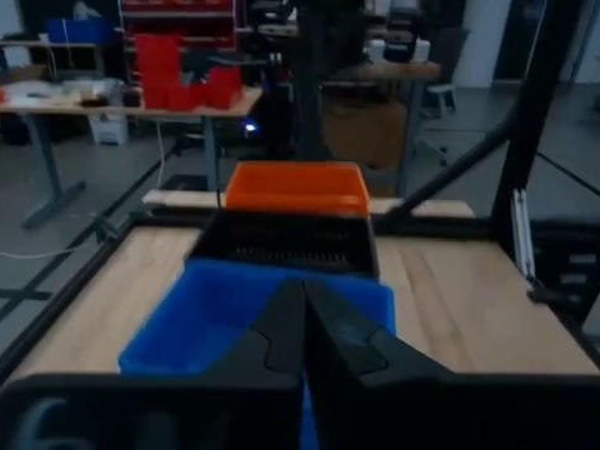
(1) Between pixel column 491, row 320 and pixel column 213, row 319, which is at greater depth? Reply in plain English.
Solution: It's pixel column 491, row 320.
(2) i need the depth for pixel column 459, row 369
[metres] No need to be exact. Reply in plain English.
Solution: I'd say 0.5 m.
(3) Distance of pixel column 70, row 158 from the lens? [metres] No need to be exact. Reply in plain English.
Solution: 3.9 m, roughly.
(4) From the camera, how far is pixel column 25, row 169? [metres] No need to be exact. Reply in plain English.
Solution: 3.6 m from the camera.
